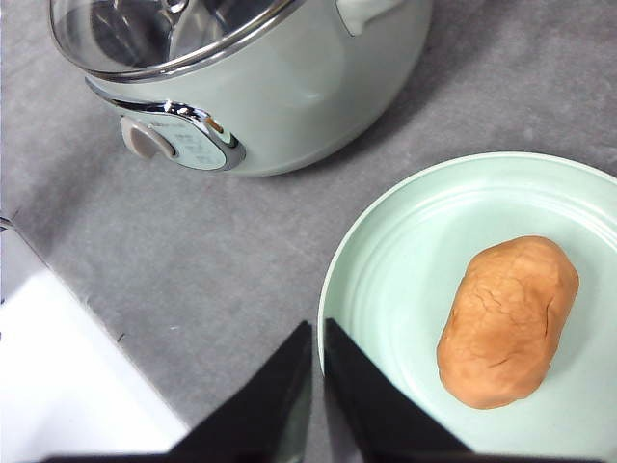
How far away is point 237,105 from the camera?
250mm

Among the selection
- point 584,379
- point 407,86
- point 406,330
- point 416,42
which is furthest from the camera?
point 407,86

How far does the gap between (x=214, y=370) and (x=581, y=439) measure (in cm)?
22.6

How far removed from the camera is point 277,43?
0.736 ft

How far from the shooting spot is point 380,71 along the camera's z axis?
0.893 ft

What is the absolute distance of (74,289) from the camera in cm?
39.0

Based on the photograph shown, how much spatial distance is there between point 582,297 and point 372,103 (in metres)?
0.169

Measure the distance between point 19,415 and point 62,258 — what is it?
13.6 centimetres

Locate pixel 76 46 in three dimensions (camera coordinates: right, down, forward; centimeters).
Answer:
(-15.7, -12.0, 28.5)

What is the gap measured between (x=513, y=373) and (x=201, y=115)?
213mm

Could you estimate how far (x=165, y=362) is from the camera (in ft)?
1.081

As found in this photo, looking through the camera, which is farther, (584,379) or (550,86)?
(550,86)

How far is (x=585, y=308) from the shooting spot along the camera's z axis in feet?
0.779

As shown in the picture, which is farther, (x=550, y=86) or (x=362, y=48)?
(x=550, y=86)

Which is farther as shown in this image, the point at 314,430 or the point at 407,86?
the point at 407,86

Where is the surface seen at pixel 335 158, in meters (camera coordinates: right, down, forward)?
(0.014, -0.055, 0.335)

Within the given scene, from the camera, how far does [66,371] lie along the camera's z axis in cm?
36.1

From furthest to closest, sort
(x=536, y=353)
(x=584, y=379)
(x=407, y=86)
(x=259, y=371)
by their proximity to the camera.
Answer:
(x=407, y=86)
(x=584, y=379)
(x=536, y=353)
(x=259, y=371)

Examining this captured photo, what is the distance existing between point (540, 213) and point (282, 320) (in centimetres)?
17.9

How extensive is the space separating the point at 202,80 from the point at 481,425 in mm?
238

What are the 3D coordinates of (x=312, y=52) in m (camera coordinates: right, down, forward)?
(-0.002, -0.096, 0.236)

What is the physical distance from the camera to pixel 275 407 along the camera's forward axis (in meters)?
0.079

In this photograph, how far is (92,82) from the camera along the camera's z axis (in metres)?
0.277
